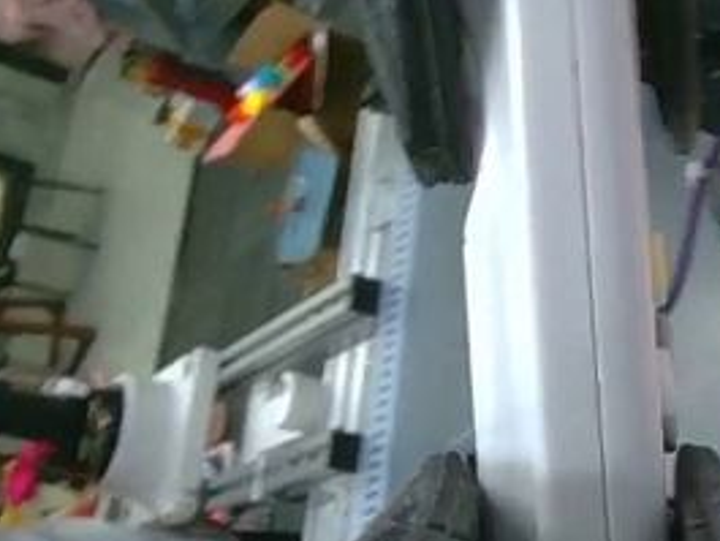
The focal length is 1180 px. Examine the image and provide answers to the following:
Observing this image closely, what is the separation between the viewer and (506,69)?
0.414 ft

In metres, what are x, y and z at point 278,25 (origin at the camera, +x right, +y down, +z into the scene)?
(-0.182, -0.591, 2.965)

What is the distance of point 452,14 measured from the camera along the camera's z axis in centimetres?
13.3

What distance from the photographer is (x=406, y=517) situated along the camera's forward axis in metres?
0.12

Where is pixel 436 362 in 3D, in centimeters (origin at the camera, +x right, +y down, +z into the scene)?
(5.3, 6.3, 80.4)

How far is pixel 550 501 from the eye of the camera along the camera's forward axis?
0.12m

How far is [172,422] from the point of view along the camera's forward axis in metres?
1.12

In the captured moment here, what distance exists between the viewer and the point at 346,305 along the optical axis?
901mm

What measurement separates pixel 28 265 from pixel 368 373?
3.95 metres

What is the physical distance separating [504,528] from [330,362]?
33.40 inches

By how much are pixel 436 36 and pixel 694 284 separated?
47.4 centimetres

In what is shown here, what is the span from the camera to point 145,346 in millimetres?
4377

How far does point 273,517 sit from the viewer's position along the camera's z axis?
999mm

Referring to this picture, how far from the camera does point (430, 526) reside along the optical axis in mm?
111

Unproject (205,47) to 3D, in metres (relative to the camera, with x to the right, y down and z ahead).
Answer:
(-0.423, -0.638, 3.562)
